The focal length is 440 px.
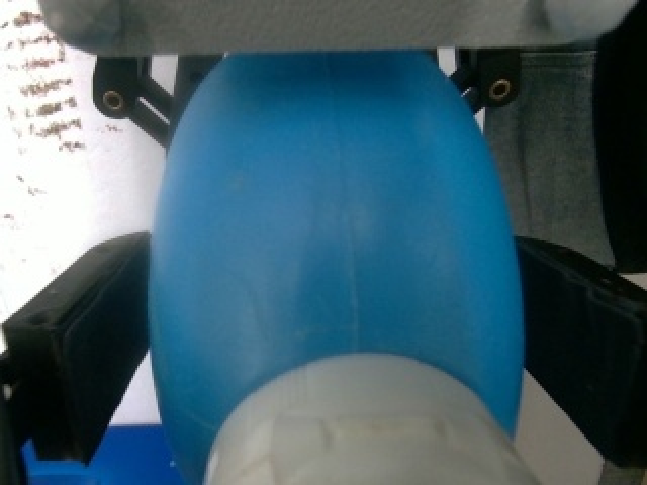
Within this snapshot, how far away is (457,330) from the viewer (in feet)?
0.222

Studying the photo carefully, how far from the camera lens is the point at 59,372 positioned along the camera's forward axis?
6.3 cm

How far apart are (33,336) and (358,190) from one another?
0.053m

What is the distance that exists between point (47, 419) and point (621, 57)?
39.2 cm

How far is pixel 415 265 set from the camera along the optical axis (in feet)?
0.221

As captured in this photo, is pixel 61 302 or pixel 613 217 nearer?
pixel 61 302

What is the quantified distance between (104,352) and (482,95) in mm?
96

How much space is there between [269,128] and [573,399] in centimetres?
7.2

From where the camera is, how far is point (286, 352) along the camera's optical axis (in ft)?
0.211

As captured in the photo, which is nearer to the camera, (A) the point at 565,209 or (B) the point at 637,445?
(B) the point at 637,445

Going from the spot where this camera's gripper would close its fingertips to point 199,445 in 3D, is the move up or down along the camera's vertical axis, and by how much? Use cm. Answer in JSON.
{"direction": "down", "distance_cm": 2.5}

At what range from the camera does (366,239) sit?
6.7 cm

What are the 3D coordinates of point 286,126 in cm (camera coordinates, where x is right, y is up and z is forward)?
(-0.6, 1.9, 7.0)

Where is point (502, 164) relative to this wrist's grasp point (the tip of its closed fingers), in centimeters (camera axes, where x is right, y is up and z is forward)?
(16.3, 7.9, 30.3)

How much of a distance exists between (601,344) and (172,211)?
7.4cm

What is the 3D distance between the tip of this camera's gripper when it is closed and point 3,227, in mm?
234

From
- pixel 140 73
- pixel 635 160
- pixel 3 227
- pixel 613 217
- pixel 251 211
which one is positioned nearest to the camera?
pixel 251 211

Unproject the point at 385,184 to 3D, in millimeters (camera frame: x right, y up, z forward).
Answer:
(9, 9, 68)

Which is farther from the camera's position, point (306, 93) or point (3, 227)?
point (3, 227)

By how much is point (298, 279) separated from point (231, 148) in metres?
0.024

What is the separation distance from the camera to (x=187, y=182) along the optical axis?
0.072m

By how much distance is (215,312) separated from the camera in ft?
0.217

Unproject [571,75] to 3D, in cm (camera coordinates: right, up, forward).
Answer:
(18.8, 12.8, 35.2)

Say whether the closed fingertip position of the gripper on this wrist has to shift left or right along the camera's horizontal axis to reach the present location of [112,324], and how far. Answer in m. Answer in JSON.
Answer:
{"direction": "left", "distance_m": 0.037}

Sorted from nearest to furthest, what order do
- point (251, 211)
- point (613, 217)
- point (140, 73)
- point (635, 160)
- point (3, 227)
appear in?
point (251, 211) → point (140, 73) → point (3, 227) → point (635, 160) → point (613, 217)

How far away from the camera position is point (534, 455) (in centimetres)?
117.5

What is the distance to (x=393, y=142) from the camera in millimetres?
70
